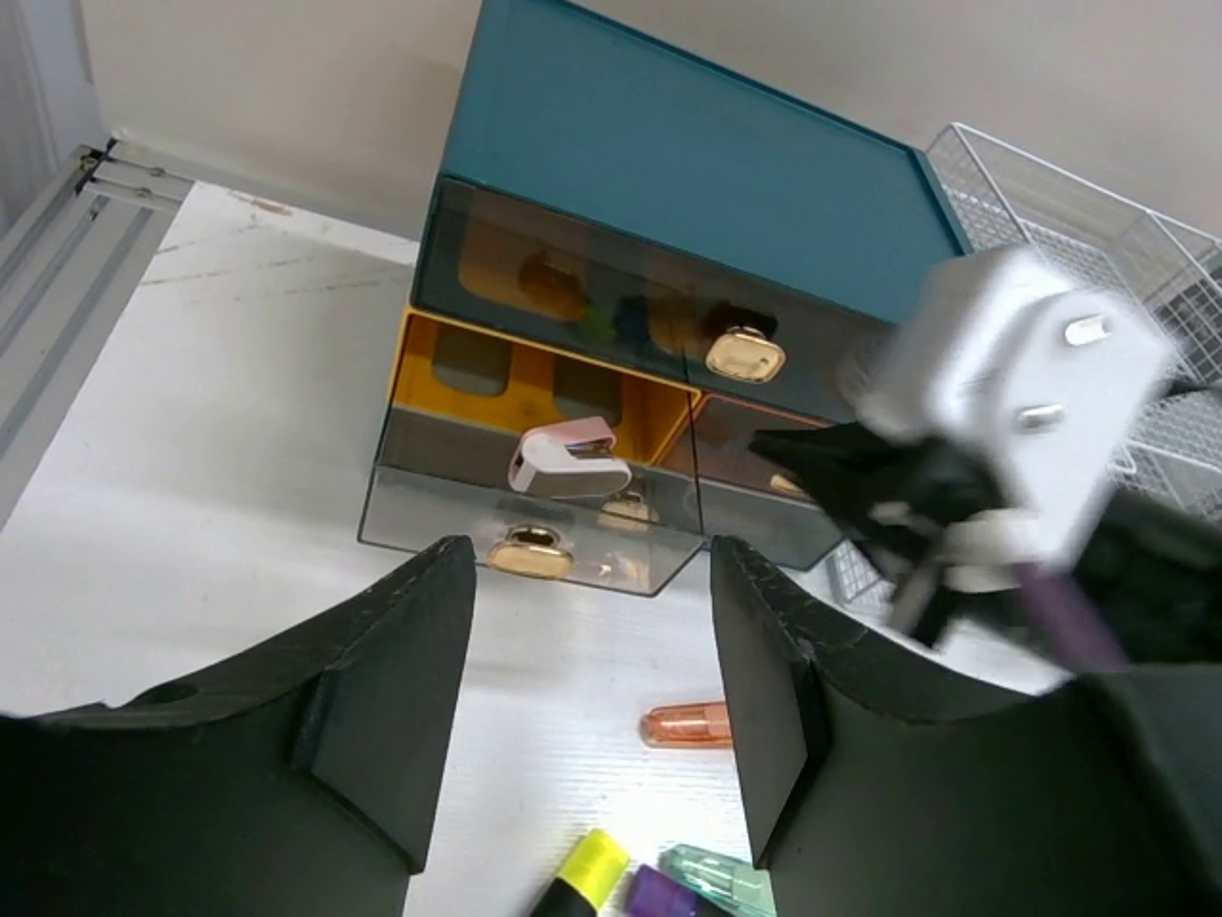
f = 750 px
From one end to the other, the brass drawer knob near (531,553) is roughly 0.034 meters.
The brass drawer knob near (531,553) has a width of 0.022 meters.
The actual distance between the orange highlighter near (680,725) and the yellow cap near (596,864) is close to 0.097 meters.
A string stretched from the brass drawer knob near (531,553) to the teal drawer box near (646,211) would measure 0.169 meters.
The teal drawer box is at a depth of 0.353 meters.
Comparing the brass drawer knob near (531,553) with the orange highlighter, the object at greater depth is the orange highlighter.
